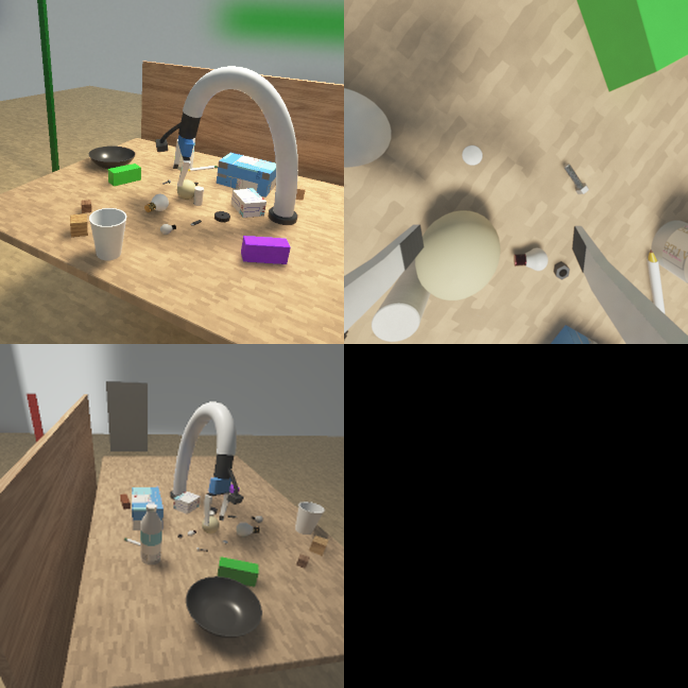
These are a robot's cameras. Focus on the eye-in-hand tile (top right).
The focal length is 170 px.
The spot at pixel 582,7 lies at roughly 163 millimeters from the camera.
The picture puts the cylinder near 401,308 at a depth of 117 millimeters.
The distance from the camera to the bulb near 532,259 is 177 millimeters.
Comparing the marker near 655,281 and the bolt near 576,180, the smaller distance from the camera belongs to the bolt.
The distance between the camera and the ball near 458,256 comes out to 114 millimeters.
